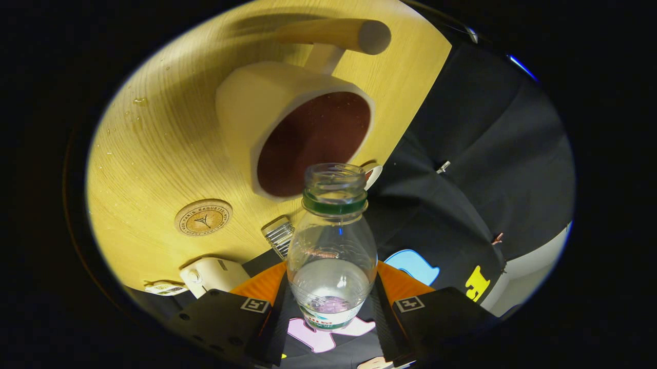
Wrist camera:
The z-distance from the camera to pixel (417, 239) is 0.685 metres.
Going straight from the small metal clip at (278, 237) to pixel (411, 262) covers 0.578 metres.
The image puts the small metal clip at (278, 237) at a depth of 0.354 metres.
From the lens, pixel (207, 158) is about 0.130 metres away.
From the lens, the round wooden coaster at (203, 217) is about 0.183 metres away.
